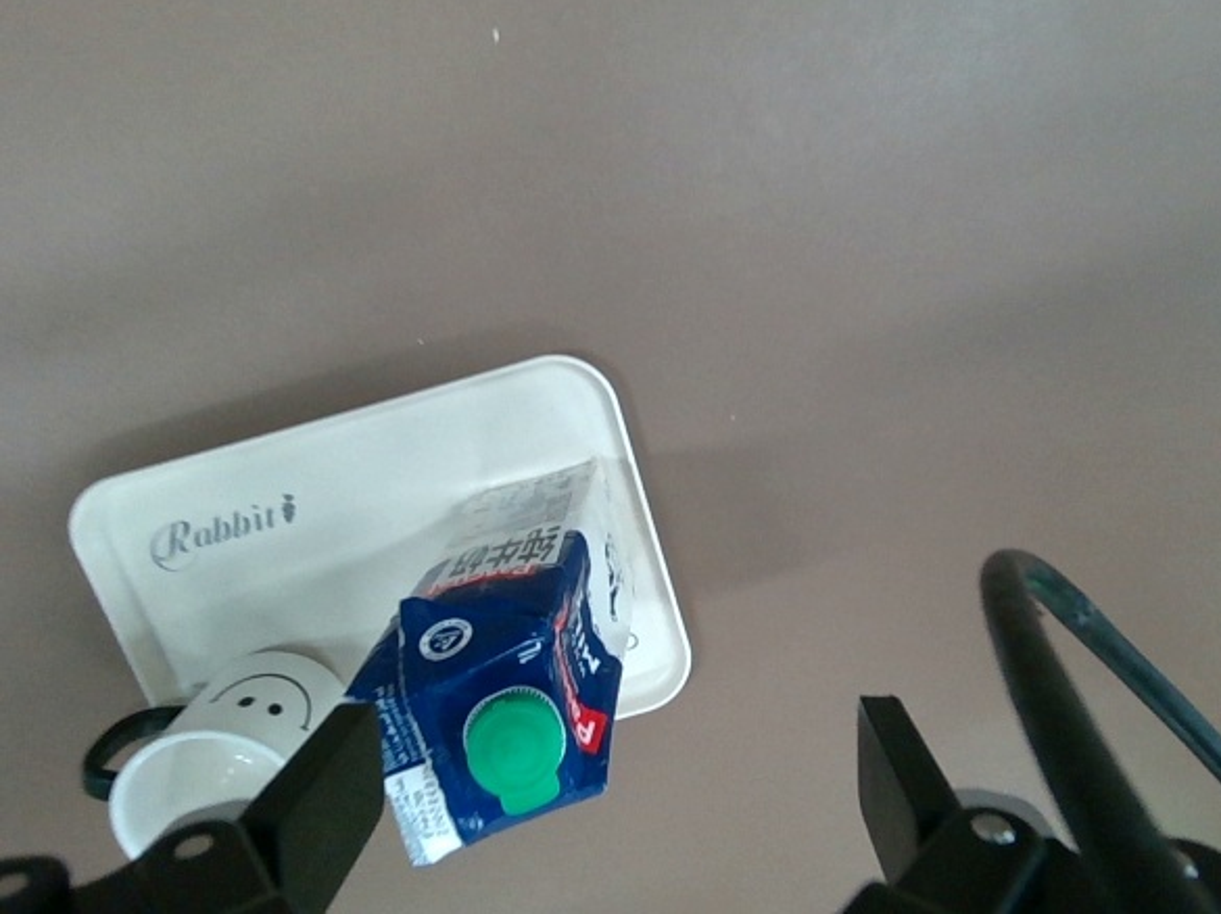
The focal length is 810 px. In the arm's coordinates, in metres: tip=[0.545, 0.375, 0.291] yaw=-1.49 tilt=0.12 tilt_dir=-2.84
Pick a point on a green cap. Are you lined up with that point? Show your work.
Green cap: at (512, 731)
Where the gripper would land: (634, 404)
Error right in the image ≈ -0.038 m
Error up in the image ≈ -0.058 m
Image right, in the arm's axes = (cos(yaw), sin(yaw)) = (cos(-1.49), sin(-1.49)) = (0.081, -0.997)
Image up, in the arm's axes = (-sin(yaw), cos(yaw)) = (0.997, 0.081)
Move = error right × image right + error up × image up = -0.038 × (0.081, -0.997) + (-0.058) × (0.997, 0.081) = (-0.061, 0.033) m
New position = tip + move = (0.545, 0.375) + (-0.061, 0.033) = (0.484, 0.408) m
Distance to move = √((-0.061)² + 0.033²) = 0.069 m
Lined up (within 0.02 m)? 0.069 ≥ 0.02, so no
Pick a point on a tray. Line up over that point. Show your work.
Tray: at (289, 537)
Where the gripper would land: (634, 404)
Error right in the image ≈ -0.194 m
Error up in the image ≈ -0.072 m
Image right, in the arm's axes = (cos(yaw), sin(yaw)) = (cos(-1.49), sin(-1.49)) = (0.081, -0.997)
Image up, in the arm's axes = (-sin(yaw), cos(yaw)) = (0.997, 0.081)
Move = error right × image right + error up × image up = -0.194 × (0.081, -0.997) + (-0.072) × (0.997, 0.081) = (-0.087, 0.188) m
New position = tip + move = (0.545, 0.375) + (-0.087, 0.188) = (0.458, 0.563) m
Distance to move = √((-0.087)² + 0.188²) = 0.207 m
Lined up already (within 0.02 m)? 0.207 ≥ 0.02, so no
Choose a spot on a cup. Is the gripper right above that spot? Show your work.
Cup: at (182, 794)
Where the gripper would land: (634, 404)
Error right in the image ≈ -0.240 m
Error up in the image ≈ -0.191 m
Image right, in the arm's axes = (cos(yaw), sin(yaw)) = (cos(-1.49), sin(-1.49)) = (0.081, -0.997)
Image up, in the arm's axes = (-sin(yaw), cos(yaw)) = (0.997, 0.081)
Move = error right × image right + error up × image up = -0.240 × (0.081, -0.997) + (-0.191) × (0.997, 0.081) = (-0.210, 0.224) m
New position = tip + move = (0.545, 0.375) + (-0.210, 0.224) = (0.335, 0.599) m
Distance to move = √((-0.210)² + 0.224²) = 0.307 m
Lined up (within 0.02 m)? 0.307 ≥ 0.02, so no
